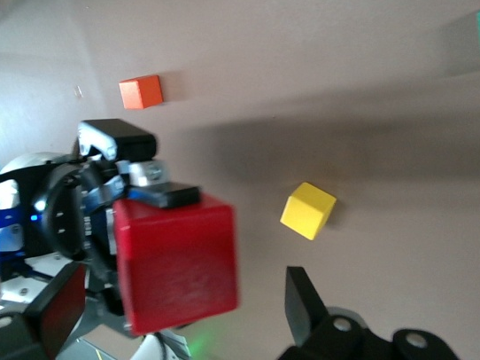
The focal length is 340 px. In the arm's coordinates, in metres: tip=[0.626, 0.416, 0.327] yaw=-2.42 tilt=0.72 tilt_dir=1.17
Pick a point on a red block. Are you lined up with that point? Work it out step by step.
Red block: pixel (176, 257)
Going straight down, the gripper lands at: (197, 266)
Gap right in the image ≈ -0.007 m
Gap up in the image ≈ 0.005 m
Image right, in the arm's axes = (cos(yaw), sin(yaw)) = (cos(-2.42), sin(-2.42)) = (-0.751, -0.661)
Image up, in the arm's axes = (-sin(yaw), cos(yaw)) = (0.661, -0.751)
Move = gap right × image right + gap up × image up = -0.007 × (-0.751, -0.661) + 0.005 × (0.661, -0.751) = (0.009, 0.001) m
New position = tip + move = (0.626, 0.416) + (0.009, 0.001) = (0.635, 0.417) m
Distance to move = √(0.009² + 0.001²) = 0.009 m
Lined up (within 0.02 m)? 0.009 < 0.02, so yes
